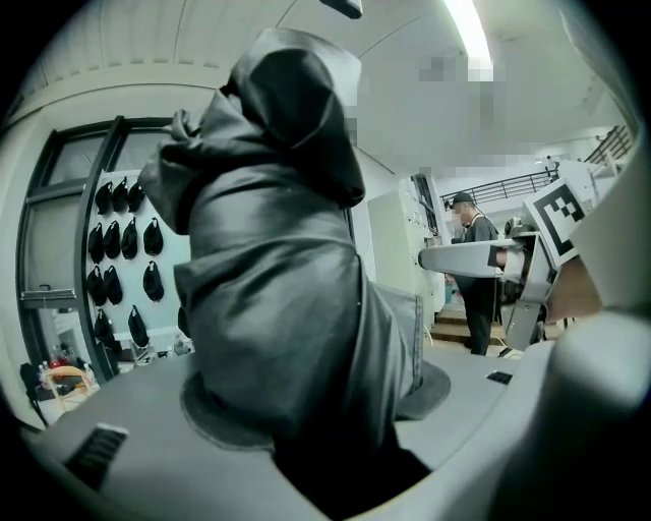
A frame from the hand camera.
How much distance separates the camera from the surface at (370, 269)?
168 centimeters
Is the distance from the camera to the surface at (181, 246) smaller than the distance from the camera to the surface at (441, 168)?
yes
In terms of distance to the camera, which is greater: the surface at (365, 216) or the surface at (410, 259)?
the surface at (365, 216)
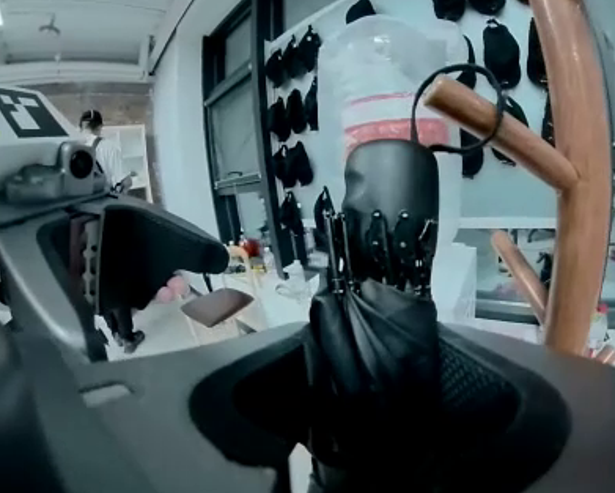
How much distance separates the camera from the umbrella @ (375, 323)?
7 centimeters
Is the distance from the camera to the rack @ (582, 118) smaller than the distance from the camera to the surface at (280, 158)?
yes
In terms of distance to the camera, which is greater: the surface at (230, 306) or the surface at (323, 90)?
the surface at (230, 306)
